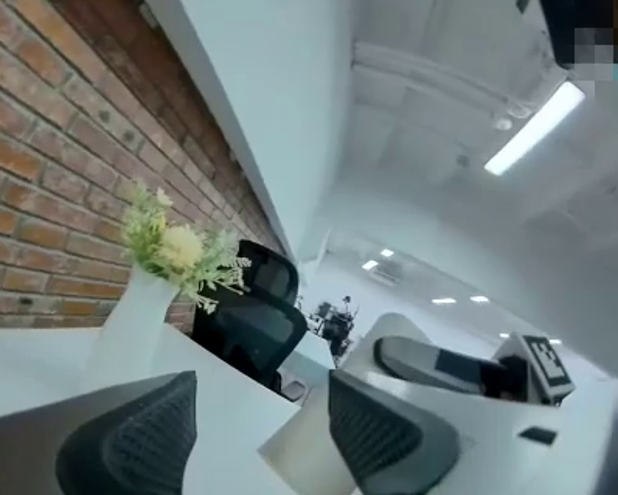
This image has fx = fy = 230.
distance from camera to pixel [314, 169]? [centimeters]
Around 188.6 cm.
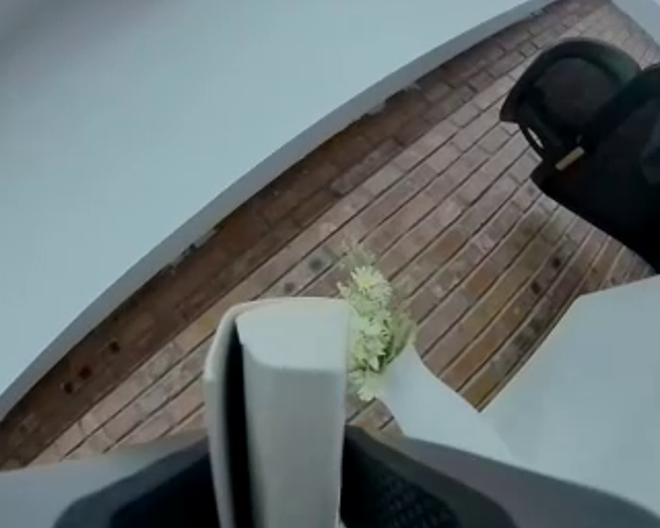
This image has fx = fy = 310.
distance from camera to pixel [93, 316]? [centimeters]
Around 61.9 cm.
